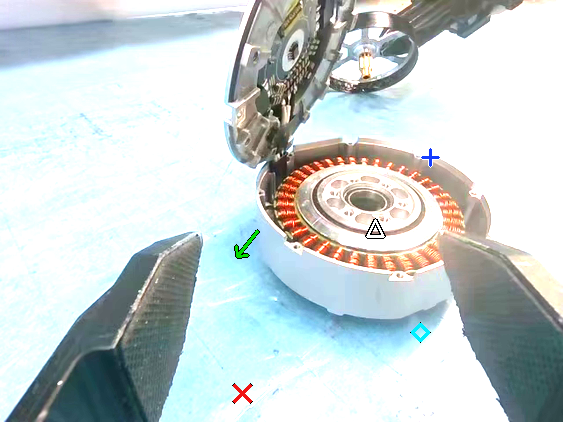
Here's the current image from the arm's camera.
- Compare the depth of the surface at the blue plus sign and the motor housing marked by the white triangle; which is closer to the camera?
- The motor housing marked by the white triangle
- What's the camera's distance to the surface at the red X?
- ~11.0 cm
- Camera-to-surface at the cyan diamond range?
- ~12.7 cm
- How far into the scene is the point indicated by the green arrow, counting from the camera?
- ~15.8 cm
